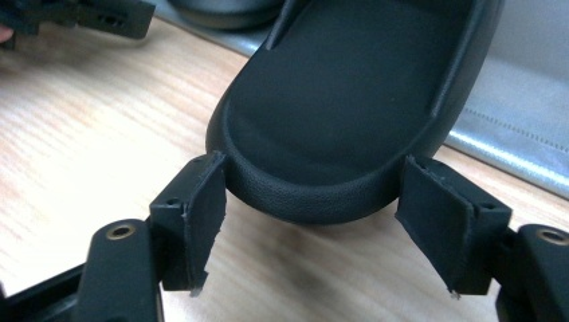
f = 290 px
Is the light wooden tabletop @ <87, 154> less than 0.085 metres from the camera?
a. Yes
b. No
b. No
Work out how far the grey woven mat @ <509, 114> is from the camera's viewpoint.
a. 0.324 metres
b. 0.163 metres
b. 0.163 metres
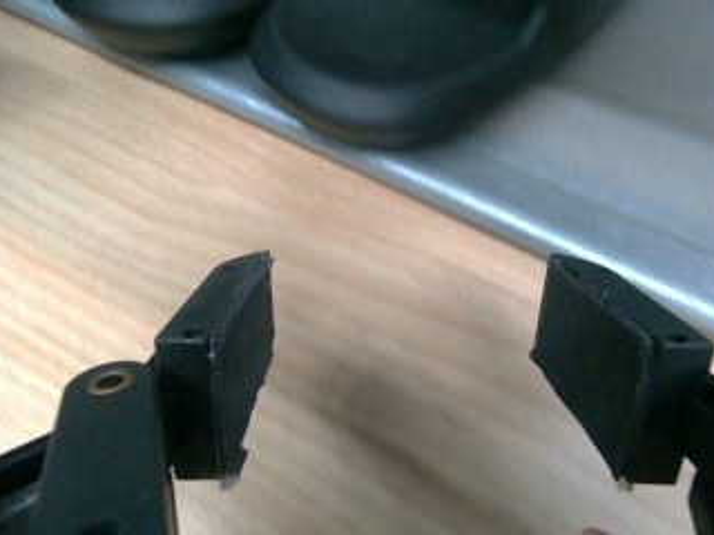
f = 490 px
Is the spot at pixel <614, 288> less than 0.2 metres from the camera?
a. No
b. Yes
b. Yes
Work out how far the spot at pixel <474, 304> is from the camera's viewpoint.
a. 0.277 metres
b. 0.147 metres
b. 0.147 metres
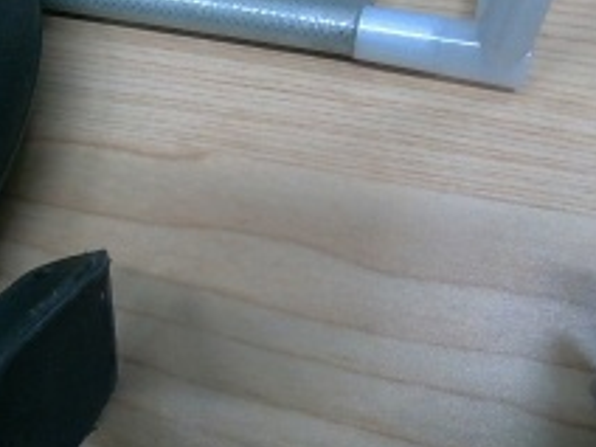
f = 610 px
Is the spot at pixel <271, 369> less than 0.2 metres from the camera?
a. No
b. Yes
b. Yes
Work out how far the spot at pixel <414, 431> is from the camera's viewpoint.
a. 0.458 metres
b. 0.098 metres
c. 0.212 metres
b. 0.098 metres
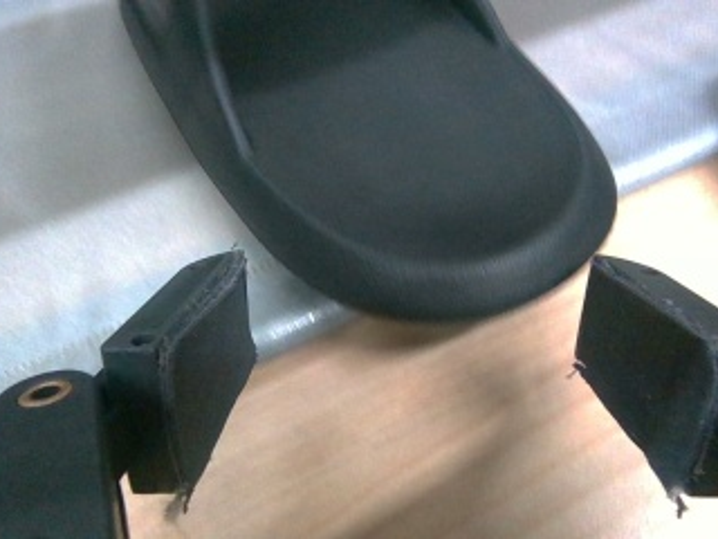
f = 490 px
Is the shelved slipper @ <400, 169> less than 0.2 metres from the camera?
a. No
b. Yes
b. Yes
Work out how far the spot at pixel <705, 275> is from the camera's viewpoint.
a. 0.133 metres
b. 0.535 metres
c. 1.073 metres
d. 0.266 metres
a. 0.133 metres
